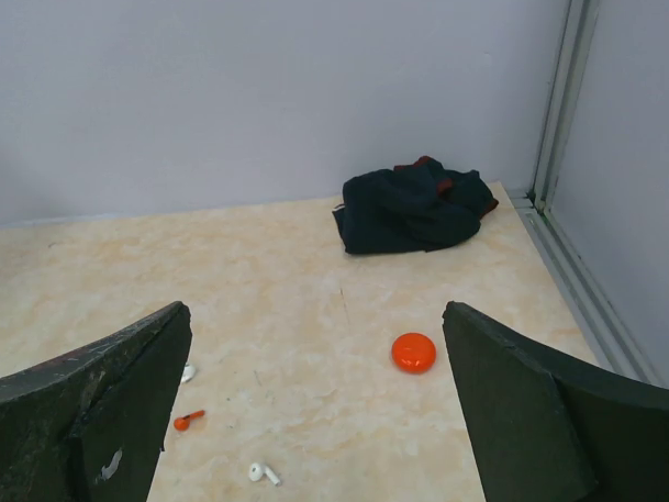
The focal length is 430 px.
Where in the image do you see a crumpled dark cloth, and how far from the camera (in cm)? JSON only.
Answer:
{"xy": [413, 210], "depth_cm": 59.0}

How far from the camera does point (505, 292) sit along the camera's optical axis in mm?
546

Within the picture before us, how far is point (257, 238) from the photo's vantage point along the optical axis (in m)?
0.70

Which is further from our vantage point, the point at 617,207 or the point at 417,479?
the point at 617,207

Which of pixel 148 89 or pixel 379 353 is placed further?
pixel 148 89

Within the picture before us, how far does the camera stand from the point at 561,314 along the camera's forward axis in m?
0.51

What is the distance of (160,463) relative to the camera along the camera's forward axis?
42.5cm

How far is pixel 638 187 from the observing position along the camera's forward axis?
48.8cm

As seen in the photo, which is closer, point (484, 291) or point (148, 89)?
point (484, 291)

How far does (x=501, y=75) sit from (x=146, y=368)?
0.67 m

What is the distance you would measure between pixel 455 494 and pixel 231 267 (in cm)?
42.5

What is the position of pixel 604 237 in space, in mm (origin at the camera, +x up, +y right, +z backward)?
(17, 356, -565)

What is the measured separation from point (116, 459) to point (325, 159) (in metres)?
0.67

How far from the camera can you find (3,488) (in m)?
0.06

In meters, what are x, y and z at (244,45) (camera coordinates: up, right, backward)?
(0.296, -0.130, -0.617)

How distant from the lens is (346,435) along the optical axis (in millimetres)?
425

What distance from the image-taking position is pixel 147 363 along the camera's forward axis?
0.368 ft

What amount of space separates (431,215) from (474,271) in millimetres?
95
